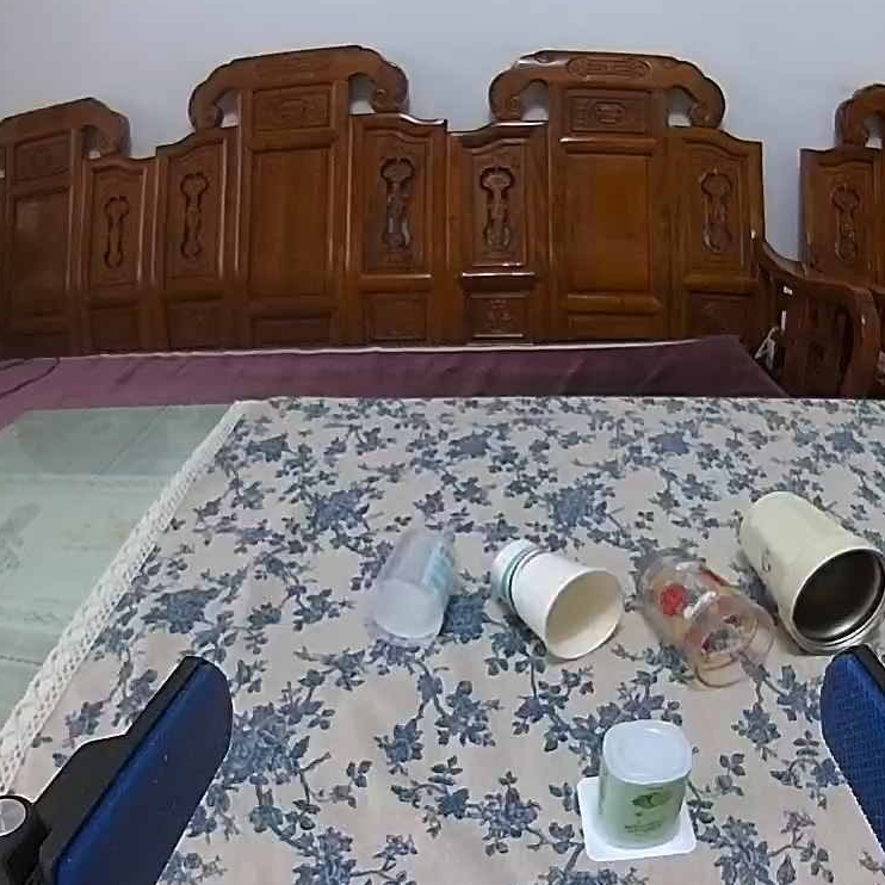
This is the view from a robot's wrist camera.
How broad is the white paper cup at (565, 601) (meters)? 0.057 m.
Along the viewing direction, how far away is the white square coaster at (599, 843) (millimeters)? 369 mm.
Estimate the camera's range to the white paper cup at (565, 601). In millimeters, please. 501 mm.
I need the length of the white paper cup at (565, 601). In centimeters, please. 10.2 cm.
